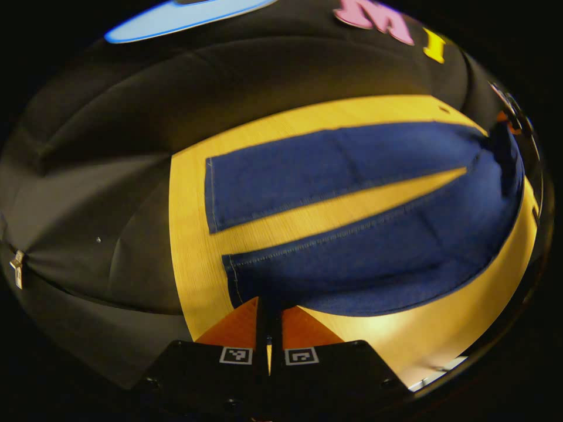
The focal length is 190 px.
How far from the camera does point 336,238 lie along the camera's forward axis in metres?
0.25

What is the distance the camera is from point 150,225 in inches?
14.78

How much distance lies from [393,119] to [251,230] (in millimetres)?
479

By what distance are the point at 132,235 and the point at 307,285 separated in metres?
0.44

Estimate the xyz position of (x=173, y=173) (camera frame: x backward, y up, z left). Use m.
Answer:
(-0.386, 0.102, 0.255)

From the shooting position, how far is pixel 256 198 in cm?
30.4

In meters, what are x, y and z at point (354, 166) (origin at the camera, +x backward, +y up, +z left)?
(-0.310, 0.090, -0.131)

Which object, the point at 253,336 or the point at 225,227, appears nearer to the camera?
the point at 253,336

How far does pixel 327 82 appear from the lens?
1.128 ft

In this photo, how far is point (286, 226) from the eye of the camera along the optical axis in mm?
270

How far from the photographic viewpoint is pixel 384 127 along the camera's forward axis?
14.37 inches

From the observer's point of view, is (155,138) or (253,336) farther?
(155,138)

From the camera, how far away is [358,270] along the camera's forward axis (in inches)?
8.66

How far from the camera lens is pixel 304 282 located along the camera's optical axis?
223 mm

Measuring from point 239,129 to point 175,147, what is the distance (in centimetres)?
16.7

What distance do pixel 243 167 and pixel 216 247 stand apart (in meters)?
0.18

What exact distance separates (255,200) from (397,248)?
234mm

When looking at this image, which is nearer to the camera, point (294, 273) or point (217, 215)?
point (294, 273)

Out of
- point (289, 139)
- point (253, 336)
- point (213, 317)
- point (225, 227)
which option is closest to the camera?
point (253, 336)

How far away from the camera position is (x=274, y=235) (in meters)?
0.27

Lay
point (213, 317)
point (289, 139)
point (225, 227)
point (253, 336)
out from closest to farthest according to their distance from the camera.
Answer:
1. point (253, 336)
2. point (213, 317)
3. point (225, 227)
4. point (289, 139)

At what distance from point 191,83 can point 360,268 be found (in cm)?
43.0

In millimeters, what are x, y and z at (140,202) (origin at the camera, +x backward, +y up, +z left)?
(-396, 28, 373)
